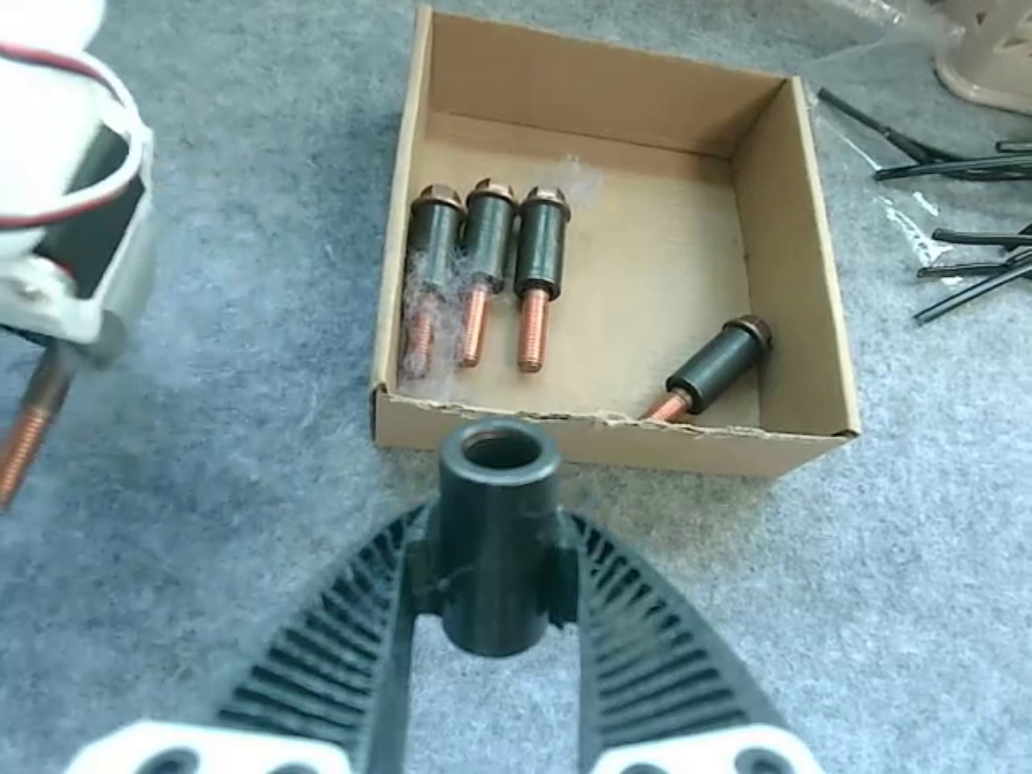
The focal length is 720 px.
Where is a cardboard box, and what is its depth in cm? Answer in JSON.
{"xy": [700, 233], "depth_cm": 31.3}
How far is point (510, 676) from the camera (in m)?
0.228
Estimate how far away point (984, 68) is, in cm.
37.4
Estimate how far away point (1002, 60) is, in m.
0.368
